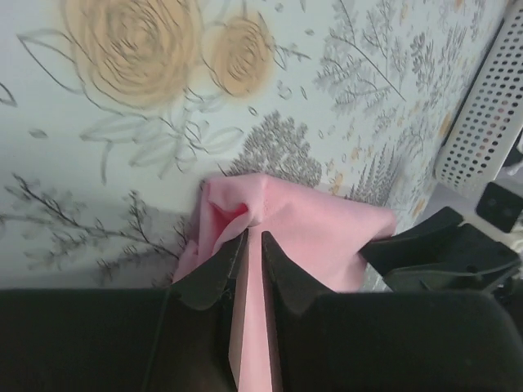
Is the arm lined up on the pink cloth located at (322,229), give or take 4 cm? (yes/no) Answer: No.
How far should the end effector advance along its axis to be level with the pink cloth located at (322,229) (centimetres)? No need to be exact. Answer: Close to 4 cm.
